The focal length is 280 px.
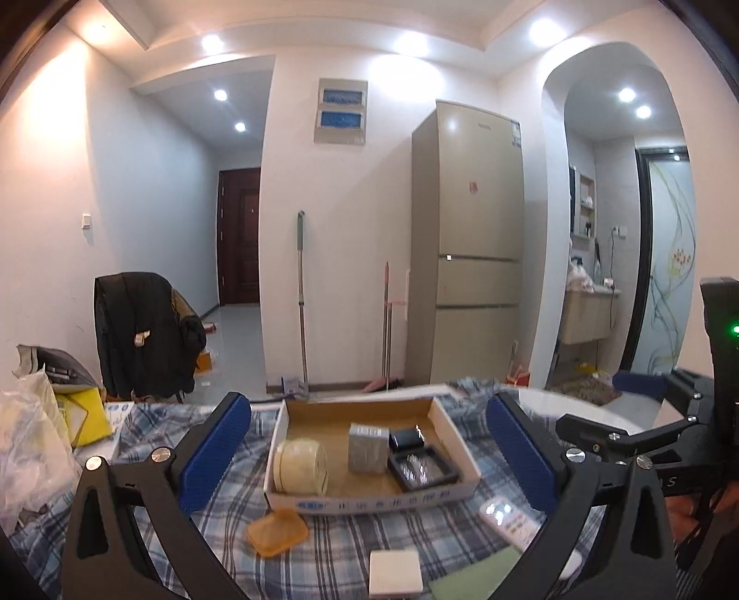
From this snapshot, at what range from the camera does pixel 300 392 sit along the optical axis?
1774 mm

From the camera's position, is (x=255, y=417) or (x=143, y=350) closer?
(x=255, y=417)

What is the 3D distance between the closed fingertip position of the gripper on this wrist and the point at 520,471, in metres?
0.078

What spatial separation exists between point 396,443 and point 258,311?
3907 millimetres

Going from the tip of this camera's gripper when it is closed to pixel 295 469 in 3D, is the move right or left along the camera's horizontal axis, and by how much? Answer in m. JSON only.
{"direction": "left", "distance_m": 0.074}

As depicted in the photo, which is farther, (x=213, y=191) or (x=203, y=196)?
(x=213, y=191)

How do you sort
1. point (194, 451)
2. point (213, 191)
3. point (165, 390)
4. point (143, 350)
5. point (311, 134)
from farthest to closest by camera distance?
point (213, 191) > point (311, 134) > point (165, 390) > point (143, 350) > point (194, 451)

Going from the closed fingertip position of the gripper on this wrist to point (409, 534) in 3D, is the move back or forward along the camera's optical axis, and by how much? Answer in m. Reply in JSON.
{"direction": "forward", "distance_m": 0.097}

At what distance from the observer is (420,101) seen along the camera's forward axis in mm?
1518

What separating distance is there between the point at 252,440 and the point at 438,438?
0.908 feet

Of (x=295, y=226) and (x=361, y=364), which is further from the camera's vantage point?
(x=361, y=364)

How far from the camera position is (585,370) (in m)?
2.079

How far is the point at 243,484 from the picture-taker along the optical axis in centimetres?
27.9

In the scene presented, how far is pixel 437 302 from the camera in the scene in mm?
1355

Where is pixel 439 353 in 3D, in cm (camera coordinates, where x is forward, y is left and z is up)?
(142.7, -36.0, -21.5)

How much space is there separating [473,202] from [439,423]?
1178mm

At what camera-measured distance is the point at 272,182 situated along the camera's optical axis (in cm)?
151.9

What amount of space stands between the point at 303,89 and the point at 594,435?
2.047m

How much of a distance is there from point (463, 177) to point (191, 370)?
5.709 feet

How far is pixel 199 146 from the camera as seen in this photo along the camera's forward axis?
2.743 m

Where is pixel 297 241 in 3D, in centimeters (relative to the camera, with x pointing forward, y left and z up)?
(162.7, 43.2, 42.3)

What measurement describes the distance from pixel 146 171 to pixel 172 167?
568mm

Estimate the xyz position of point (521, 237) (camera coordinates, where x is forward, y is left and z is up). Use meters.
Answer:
(1.333, -0.819, 0.399)

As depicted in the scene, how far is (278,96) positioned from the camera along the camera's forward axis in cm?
136.7

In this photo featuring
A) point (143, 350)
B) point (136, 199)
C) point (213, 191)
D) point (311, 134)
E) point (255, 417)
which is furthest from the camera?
point (213, 191)

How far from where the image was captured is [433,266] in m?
1.377

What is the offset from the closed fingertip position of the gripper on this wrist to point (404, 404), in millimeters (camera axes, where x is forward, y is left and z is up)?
(299, -56, -112)
